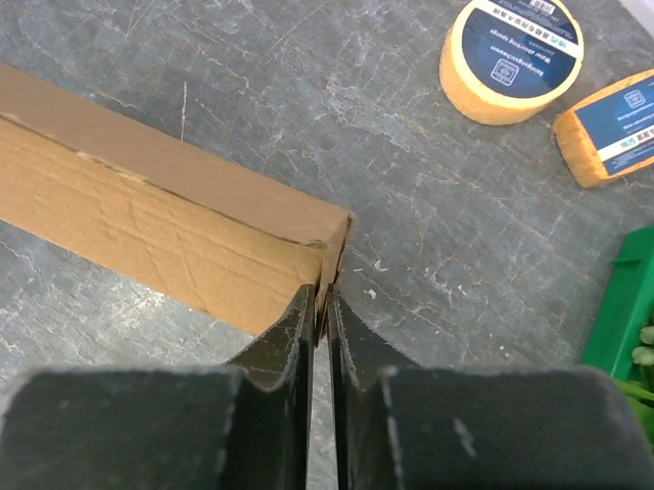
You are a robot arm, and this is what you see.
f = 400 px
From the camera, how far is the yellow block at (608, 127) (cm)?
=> 32.0 centimetres
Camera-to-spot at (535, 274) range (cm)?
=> 34.0 centimetres
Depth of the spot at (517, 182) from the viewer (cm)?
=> 35.0 centimetres
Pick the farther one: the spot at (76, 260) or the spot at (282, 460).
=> The spot at (76, 260)
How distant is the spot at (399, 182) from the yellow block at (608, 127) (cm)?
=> 17.2 centimetres
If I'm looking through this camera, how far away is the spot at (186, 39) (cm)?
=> 37.0 centimetres
